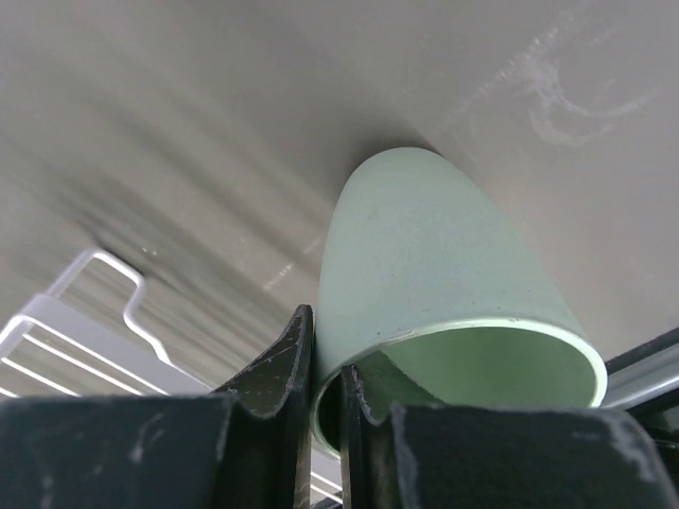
| lateral correction for the pale green cup | 2.7 cm to the right |
